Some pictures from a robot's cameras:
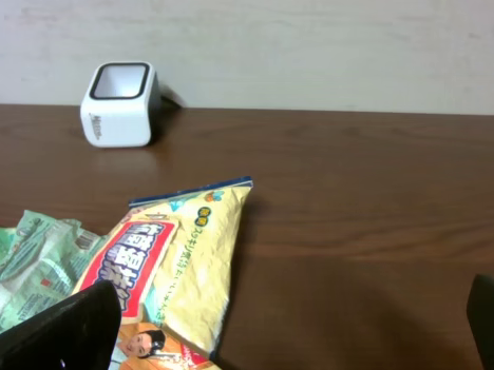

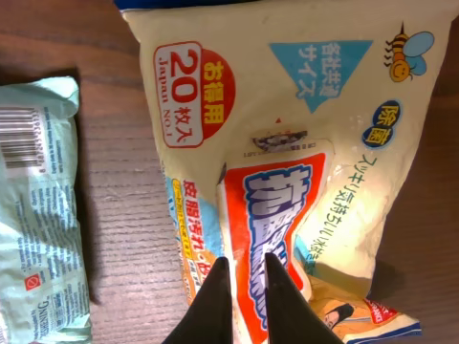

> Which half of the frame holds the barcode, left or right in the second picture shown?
left
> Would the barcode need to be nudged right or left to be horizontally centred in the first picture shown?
right
